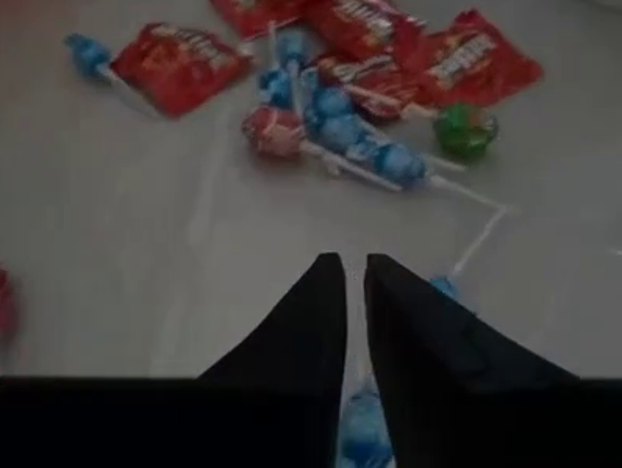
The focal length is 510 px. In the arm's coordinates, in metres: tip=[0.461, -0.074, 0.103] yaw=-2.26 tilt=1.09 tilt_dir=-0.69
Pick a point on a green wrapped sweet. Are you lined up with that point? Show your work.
Green wrapped sweet: pixel (464, 129)
Spot straight below the gripper: (340, 416)
Gap right in the image ≈ 0.071 m
Gap up in the image ≈ 0.140 m
Image right, in the arm's axes = (cos(yaw), sin(yaw)) = (cos(-2.26), sin(-2.26)) = (-0.636, -0.772)
Image up, in the arm's axes = (-sin(yaw), cos(yaw)) = (0.772, -0.636)
Move = gap right × image right + gap up × image up = 0.071 × (-0.636, -0.772) + 0.140 × (0.772, -0.636) = (0.063, -0.144) m
Goal = tip + move = (0.461, -0.074) + (0.063, -0.144) = (0.524, -0.218) m
Length of the move = √(0.063² + (-0.144)²) = 0.157 m
Lined up (within 0.02 m)? 0.157 ≥ 0.02, so no
